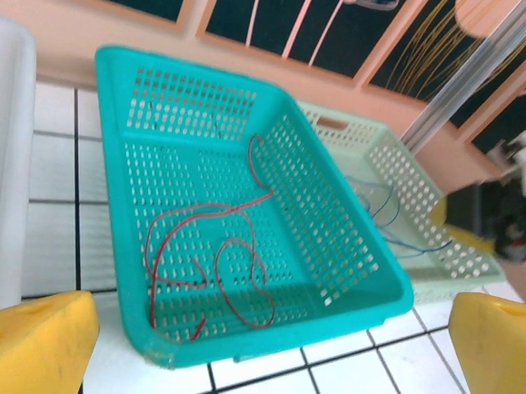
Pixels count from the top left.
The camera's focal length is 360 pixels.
Q: If the image were rotated by two quarter turns, would the teal basket @ <181, 121> sit on the right or left?
A: Right.
Q: If the goal is to get the white basket @ <7, 44> farther from the photo's vertical midline, should I tap its right or left side?
A: Right.
